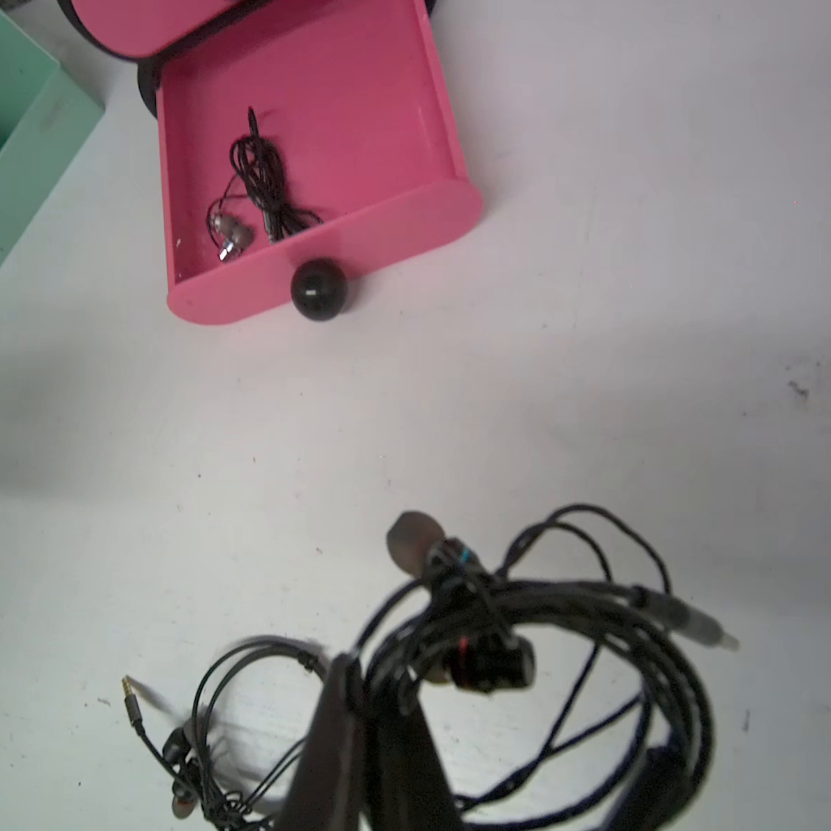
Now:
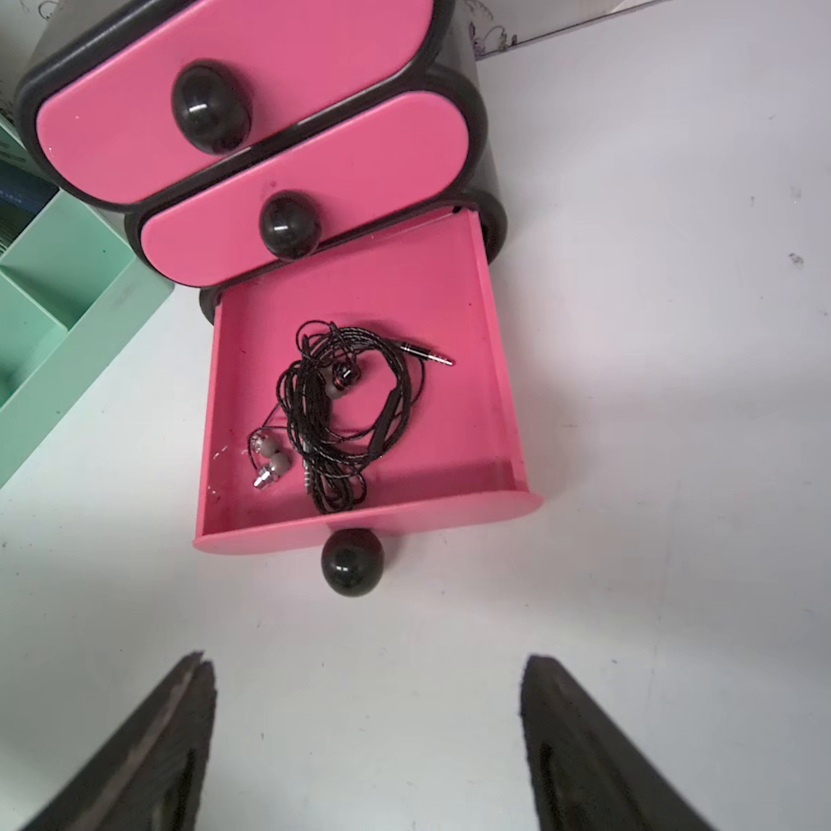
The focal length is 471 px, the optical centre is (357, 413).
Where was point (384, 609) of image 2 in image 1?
[350, 335]
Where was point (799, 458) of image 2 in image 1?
[694, 137]
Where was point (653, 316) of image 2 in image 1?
[576, 43]
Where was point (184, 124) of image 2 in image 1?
out of view
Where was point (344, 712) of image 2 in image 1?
[322, 423]
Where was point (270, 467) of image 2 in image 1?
[233, 240]
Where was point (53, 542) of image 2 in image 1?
[22, 365]
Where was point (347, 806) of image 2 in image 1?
[332, 487]
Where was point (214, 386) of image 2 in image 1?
[166, 163]
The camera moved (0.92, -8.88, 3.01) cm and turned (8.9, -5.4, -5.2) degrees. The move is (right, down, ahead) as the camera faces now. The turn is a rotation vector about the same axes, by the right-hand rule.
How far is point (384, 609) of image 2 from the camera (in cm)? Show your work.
In image 1: (350, 335)
Lens distortion: small, but non-square pixels can throw off triangulation
Depth by eye ≈ 23.5 cm
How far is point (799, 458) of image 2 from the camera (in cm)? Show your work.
In image 1: (694, 137)
Lens distortion: small, but non-square pixels can throw off triangulation
Depth by eye ≈ 19.1 cm
